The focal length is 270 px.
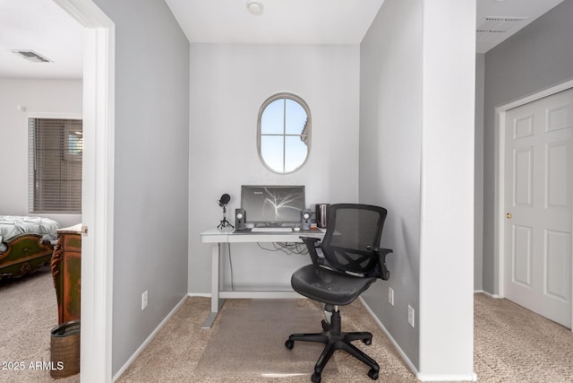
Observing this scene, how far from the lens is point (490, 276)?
292cm

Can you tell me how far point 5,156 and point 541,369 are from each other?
6.44 m

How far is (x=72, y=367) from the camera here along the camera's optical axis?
1.60 meters

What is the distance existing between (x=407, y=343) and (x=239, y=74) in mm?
2849

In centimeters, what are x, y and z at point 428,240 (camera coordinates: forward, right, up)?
(164, 87, -30)

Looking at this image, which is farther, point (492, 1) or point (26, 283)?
point (26, 283)

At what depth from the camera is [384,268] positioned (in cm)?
177

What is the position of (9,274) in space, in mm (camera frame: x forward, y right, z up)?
(2975, -3066, -921)

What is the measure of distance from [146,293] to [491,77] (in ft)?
12.9

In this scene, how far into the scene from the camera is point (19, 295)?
9.18 feet

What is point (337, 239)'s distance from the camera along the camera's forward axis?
2.11 meters

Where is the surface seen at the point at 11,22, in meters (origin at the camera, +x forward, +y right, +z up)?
(2.54, -2.61, 1.59)

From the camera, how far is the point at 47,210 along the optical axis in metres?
4.09

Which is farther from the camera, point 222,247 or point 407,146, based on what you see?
point 222,247

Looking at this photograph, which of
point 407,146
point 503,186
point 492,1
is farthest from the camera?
point 503,186

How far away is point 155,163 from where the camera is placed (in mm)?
2107

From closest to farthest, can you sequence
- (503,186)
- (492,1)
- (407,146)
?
(407,146) < (492,1) < (503,186)

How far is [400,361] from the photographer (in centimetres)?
181

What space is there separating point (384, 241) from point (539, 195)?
1.62 meters

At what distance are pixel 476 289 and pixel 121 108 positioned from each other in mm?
3803

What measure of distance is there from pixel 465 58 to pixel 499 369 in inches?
77.4

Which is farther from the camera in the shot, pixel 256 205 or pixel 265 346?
pixel 256 205

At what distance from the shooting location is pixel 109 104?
60.6 inches
